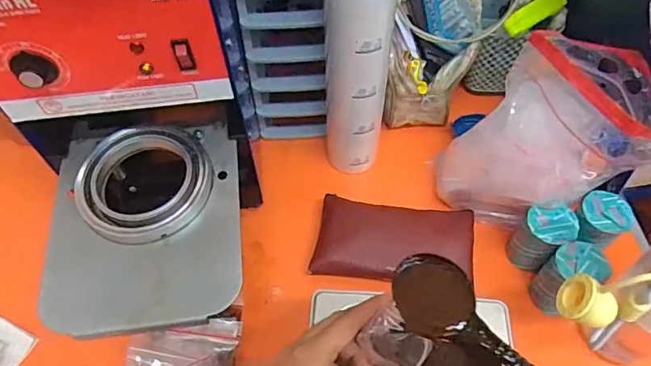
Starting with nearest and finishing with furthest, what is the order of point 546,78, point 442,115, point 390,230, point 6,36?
point 6,36 < point 546,78 < point 390,230 < point 442,115

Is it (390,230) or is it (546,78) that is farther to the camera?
(390,230)

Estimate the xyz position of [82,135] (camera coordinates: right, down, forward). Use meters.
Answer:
(-0.252, -0.049, 0.507)

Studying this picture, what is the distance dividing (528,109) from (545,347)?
258mm

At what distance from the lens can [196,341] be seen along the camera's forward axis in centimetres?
49.7

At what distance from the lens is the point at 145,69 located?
1.315 feet

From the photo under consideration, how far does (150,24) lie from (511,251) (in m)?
0.445

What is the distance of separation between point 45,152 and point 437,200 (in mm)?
436

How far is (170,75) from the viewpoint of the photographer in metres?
0.411

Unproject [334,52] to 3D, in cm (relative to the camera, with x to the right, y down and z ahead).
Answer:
(0.9, -13.1, 48.9)

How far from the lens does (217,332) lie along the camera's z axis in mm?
504

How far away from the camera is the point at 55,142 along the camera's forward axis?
19.21 inches

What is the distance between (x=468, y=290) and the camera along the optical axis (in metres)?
0.265

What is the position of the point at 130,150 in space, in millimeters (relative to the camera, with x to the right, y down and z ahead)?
(-189, -31, 472)

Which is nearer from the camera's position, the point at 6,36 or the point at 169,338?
the point at 6,36

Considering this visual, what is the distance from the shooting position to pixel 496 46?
2.051ft

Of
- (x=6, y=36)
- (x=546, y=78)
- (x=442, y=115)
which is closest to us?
(x=6, y=36)

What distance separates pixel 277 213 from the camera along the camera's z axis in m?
0.612

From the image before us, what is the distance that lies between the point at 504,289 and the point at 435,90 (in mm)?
251

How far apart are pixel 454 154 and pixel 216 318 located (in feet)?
1.094

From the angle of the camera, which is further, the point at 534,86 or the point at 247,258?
the point at 247,258

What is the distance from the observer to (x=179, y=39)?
382 mm

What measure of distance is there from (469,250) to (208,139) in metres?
0.309
